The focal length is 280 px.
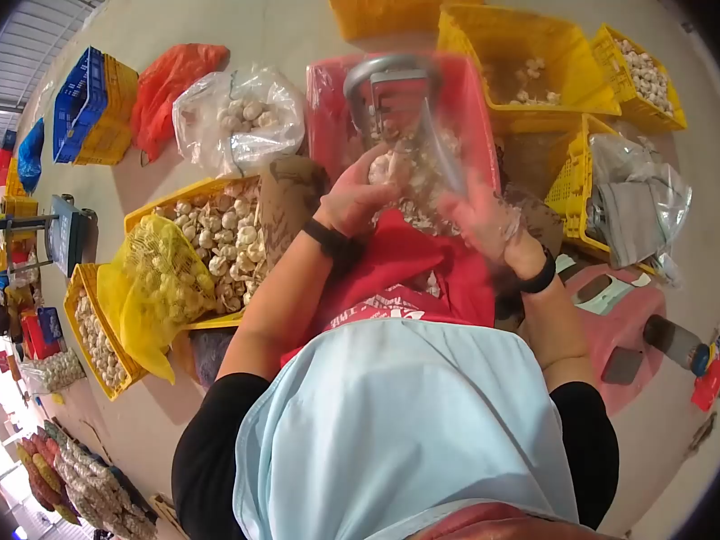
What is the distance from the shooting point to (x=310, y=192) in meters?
0.399

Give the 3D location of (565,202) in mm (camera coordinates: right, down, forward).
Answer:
(601, -193, 622)

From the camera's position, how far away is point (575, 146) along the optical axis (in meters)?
0.539

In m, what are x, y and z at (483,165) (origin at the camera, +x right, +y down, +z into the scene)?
(0.279, -0.235, 0.548)

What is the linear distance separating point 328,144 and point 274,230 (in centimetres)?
29.7

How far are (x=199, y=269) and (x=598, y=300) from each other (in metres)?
0.997

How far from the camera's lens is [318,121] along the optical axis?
53.9cm

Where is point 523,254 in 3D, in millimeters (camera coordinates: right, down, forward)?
(190, -17, 280)

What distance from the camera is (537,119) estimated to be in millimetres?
589

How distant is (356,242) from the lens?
458 millimetres

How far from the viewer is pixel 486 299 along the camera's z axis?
1.504 ft

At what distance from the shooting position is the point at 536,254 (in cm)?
28.2

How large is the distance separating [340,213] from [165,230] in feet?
1.637

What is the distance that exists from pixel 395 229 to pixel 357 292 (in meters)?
0.144

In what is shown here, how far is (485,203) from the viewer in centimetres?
28.9

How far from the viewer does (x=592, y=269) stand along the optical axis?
58.6cm

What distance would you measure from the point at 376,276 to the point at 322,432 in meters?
0.289
